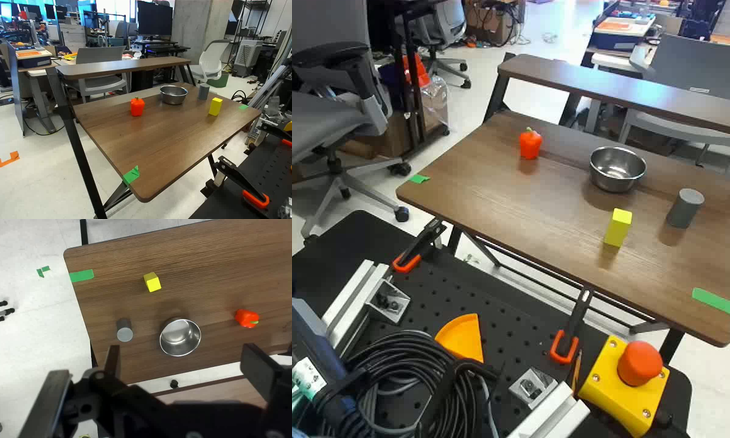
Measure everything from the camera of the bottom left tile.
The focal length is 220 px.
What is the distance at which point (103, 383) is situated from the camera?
0.11m

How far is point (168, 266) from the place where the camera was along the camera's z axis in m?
0.59

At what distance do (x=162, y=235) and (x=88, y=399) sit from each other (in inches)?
20.40

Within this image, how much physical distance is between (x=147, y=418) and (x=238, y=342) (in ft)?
2.34

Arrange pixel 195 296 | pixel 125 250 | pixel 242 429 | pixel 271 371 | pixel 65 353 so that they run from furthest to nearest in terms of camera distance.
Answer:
pixel 65 353, pixel 195 296, pixel 125 250, pixel 271 371, pixel 242 429

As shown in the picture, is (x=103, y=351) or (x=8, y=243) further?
(x=8, y=243)

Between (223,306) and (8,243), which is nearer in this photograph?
(223,306)

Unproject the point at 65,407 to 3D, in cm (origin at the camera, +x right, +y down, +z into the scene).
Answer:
(-3.7, 3.6, 10.2)

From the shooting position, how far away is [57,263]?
121.6cm

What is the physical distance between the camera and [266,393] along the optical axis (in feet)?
0.43

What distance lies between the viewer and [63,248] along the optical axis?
1.19 metres

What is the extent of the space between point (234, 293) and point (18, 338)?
129.3cm

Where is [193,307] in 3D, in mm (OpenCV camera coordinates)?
(136, -60, 650)

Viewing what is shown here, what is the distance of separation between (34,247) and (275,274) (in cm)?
112.1

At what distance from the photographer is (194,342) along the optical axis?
69.2cm

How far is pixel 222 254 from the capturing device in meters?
0.59

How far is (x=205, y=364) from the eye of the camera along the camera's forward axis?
2.466 ft

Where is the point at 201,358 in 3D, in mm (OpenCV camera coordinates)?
(184, 100, 740)

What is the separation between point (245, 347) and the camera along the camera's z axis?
0.16 metres

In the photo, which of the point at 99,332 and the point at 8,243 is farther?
the point at 8,243

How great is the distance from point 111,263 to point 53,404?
516 mm

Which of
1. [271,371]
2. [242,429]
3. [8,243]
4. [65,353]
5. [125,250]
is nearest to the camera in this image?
[242,429]

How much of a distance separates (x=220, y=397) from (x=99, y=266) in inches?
21.90
